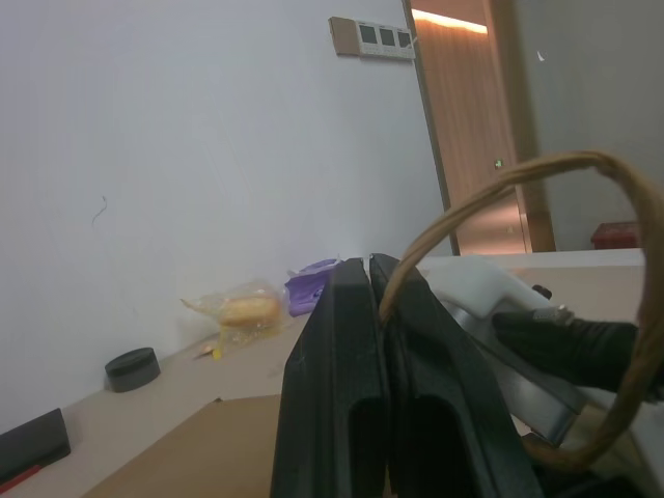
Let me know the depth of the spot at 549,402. Its depth is about 4.8 inches.
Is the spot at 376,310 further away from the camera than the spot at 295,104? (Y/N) N
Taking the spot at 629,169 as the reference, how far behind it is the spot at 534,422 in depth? I'd say 2.4 inches.
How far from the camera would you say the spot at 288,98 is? 34.1 inches or so.
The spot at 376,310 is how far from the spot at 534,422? About 3.5 inches, straight-line.
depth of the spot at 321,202 Depth: 35.9 inches.
